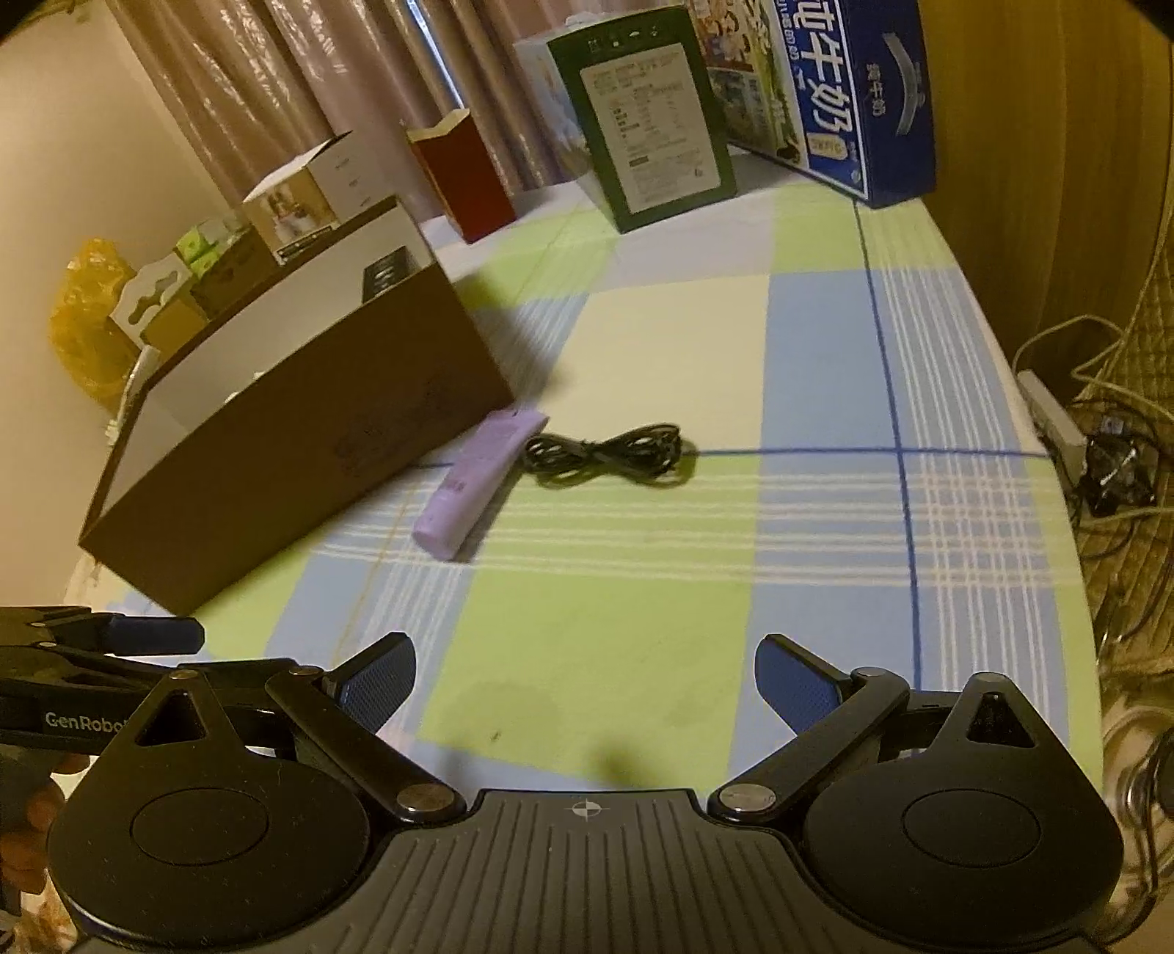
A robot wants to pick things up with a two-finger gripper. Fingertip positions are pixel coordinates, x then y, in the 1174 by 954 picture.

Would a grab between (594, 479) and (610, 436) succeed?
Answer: Yes

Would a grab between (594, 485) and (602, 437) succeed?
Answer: Yes

